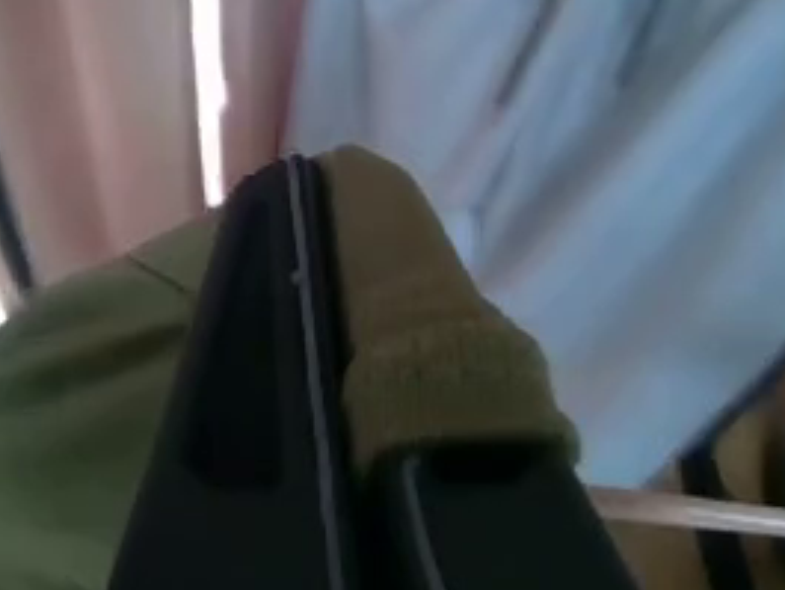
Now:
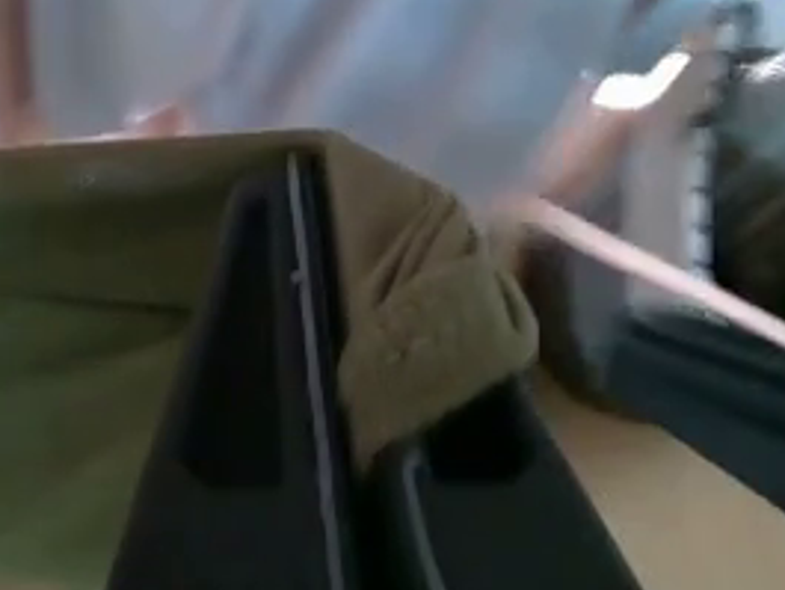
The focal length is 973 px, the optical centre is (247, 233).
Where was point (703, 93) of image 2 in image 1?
out of view
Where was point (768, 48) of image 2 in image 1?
out of view
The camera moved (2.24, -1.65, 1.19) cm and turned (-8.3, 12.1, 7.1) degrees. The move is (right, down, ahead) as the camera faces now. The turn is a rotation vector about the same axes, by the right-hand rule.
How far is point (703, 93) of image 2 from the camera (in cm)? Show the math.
Same point in image 1: out of view, so can't triangulate
Depth by eye ≈ 85.0 cm
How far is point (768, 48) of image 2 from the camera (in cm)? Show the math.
Same point in image 1: out of view, so can't triangulate
Depth by eye ≈ 101.2 cm
